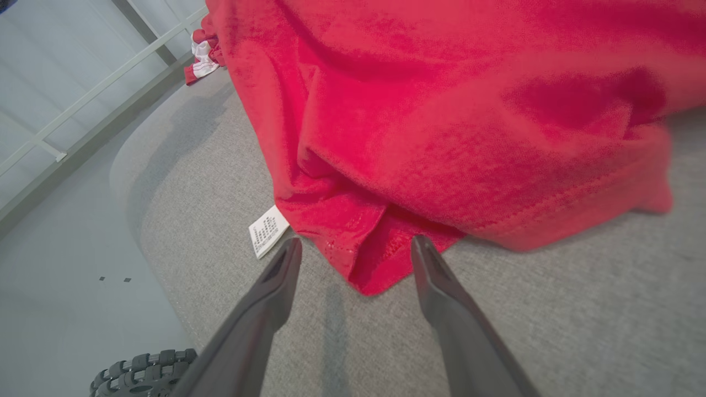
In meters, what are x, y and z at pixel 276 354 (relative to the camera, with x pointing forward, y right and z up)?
(0.129, -0.036, -0.063)

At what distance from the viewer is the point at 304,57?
0.160 m

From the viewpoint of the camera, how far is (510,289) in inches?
3.95

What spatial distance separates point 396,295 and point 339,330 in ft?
0.098

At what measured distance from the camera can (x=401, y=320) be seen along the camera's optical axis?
11.1 centimetres

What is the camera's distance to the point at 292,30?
0.165 m

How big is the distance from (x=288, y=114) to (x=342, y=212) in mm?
68

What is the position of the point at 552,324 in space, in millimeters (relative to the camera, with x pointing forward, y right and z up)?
(89, 67, -34)

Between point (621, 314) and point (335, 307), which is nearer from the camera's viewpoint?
point (621, 314)

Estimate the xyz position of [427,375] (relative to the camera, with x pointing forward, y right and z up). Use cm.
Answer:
(9.7, 2.7, -5.5)

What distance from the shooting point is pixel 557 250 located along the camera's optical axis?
101mm

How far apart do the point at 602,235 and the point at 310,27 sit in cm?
17.2

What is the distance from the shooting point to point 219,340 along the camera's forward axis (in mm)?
63

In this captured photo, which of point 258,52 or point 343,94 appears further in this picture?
point 258,52

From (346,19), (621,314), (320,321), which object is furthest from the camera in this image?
(346,19)

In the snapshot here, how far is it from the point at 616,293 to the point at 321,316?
0.112 metres

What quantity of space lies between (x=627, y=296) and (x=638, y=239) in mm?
23

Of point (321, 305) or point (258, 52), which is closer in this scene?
point (321, 305)

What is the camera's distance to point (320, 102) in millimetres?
138

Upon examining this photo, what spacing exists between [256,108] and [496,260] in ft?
0.505

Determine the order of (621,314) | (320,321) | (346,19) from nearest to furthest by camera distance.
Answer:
(621,314) → (320,321) → (346,19)

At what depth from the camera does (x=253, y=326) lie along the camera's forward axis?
0.069 meters

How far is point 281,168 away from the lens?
144mm
